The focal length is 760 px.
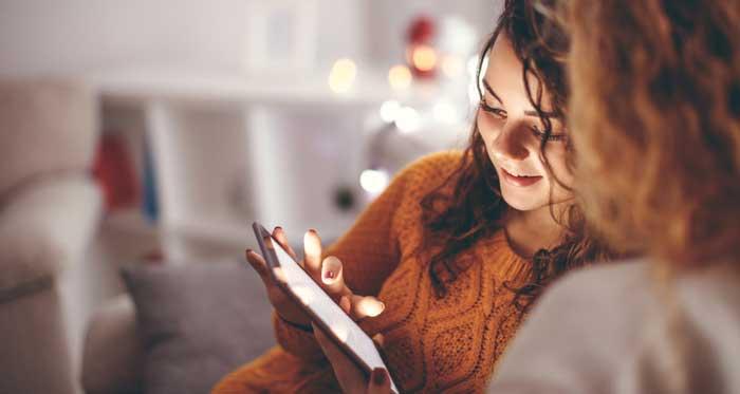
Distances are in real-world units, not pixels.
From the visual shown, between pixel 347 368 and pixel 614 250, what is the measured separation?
0.33 m

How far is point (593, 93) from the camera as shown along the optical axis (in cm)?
55

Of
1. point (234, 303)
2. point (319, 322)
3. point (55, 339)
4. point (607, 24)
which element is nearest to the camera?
point (607, 24)

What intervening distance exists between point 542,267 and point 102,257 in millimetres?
2165

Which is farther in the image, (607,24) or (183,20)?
(183,20)

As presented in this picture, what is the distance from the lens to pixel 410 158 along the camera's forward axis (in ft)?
7.77

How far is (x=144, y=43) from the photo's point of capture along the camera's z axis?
112 inches

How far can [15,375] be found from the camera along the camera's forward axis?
163cm

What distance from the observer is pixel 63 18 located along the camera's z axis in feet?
8.67

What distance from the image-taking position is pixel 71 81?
2.29 m

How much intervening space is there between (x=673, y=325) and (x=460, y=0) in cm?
258

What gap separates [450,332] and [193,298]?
591 millimetres

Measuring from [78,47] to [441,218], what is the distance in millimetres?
2036

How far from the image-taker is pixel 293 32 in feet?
8.82

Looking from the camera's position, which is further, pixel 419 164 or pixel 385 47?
pixel 385 47

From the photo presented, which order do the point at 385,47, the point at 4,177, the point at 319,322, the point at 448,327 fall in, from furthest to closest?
1. the point at 385,47
2. the point at 4,177
3. the point at 448,327
4. the point at 319,322

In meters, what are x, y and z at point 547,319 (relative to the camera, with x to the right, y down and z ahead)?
(0.13, 0.09, 0.54)

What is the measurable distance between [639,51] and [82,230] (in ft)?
5.47

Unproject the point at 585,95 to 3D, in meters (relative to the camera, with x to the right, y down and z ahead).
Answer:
(0.16, -0.07, 0.55)

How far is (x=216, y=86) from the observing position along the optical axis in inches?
98.7

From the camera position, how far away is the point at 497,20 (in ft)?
3.13

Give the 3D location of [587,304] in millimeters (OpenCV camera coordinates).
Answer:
(150, 75, 525)

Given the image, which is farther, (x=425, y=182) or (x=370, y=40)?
(x=370, y=40)
